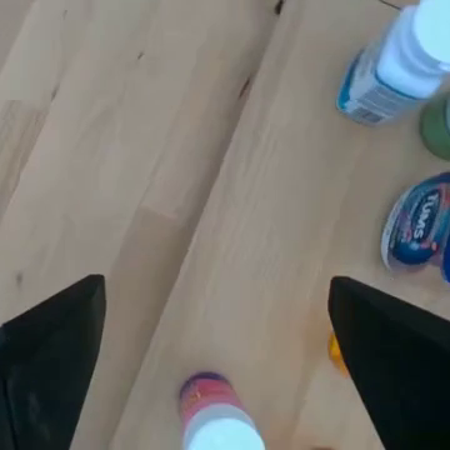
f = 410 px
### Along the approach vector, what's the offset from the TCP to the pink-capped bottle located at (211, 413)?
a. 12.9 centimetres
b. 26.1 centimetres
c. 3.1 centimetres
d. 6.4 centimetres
d. 6.4 centimetres

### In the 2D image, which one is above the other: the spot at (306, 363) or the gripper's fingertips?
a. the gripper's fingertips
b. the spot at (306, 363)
a. the gripper's fingertips

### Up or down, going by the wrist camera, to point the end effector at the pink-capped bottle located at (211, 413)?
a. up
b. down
b. down

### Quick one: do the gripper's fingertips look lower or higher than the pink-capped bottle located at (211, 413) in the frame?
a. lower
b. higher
b. higher

